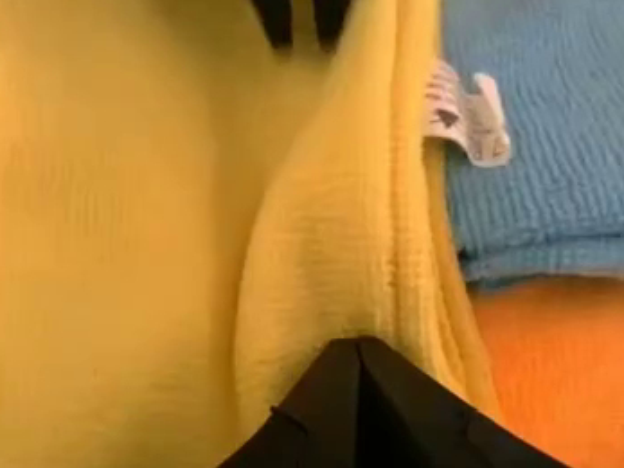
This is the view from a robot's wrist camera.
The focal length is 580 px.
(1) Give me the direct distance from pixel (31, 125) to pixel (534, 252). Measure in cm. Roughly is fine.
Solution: 11
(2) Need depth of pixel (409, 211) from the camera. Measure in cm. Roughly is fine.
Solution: 11
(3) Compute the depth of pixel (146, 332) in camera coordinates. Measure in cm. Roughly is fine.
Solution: 12
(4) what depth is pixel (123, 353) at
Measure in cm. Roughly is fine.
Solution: 12
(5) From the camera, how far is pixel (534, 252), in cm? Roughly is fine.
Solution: 12
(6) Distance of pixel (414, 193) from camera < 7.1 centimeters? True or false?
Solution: false
